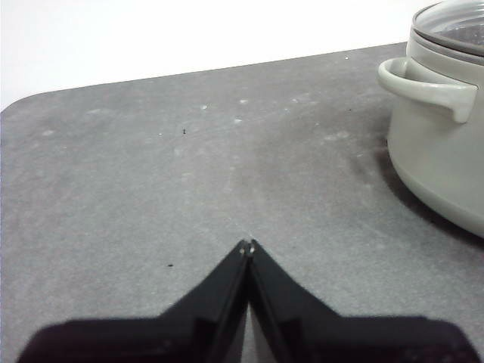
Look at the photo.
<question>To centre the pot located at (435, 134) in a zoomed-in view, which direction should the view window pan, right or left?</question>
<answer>Right</answer>
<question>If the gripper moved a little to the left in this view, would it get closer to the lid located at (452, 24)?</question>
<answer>No</answer>
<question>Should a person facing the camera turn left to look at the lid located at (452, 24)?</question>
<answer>Yes</answer>
